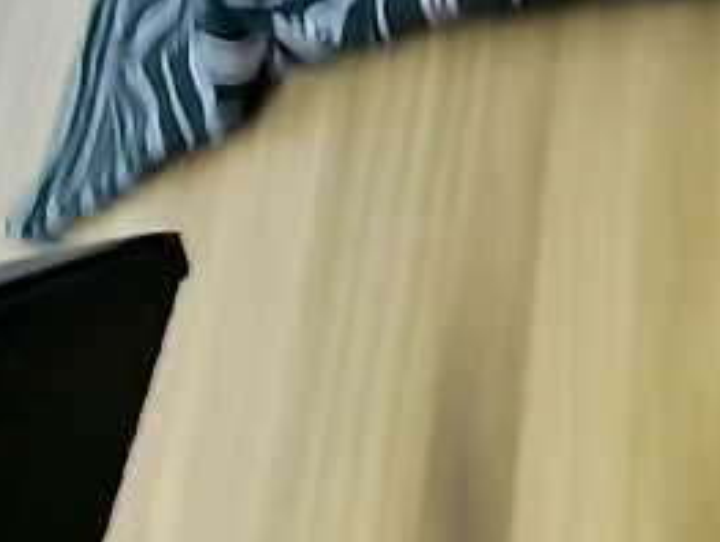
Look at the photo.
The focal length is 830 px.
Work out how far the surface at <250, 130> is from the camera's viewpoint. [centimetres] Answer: The surface at <250, 130> is at a depth of 26 cm.
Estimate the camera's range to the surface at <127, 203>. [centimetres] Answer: The z-distance from the camera to the surface at <127, 203> is 32 cm.
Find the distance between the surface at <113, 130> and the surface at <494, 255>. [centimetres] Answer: The estimated distance from the surface at <494, 255> to the surface at <113, 130> is 21 cm.
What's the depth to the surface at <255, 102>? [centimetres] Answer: The surface at <255, 102> lies at roughly 26 cm from the camera.
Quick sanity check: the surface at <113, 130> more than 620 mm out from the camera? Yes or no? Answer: No.
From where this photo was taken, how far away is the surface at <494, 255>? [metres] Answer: The depth of the surface at <494, 255> is 0.17 m.
